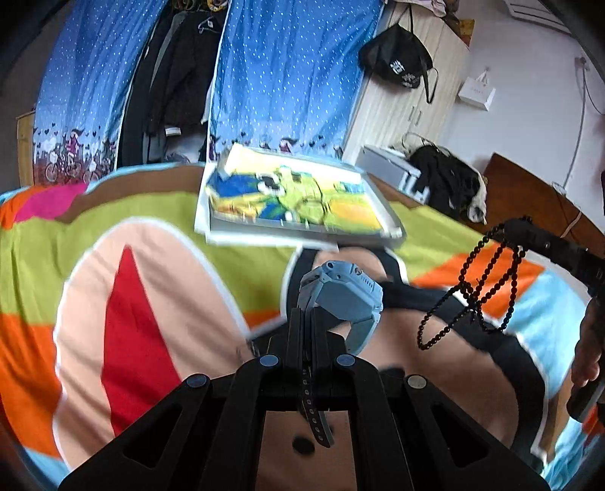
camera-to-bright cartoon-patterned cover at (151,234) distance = 27.1 cm.
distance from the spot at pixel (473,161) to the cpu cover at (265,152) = Can't see any cpu cover.
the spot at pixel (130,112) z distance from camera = 62.4 cm.
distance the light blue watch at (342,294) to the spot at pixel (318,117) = 98.6 cm.
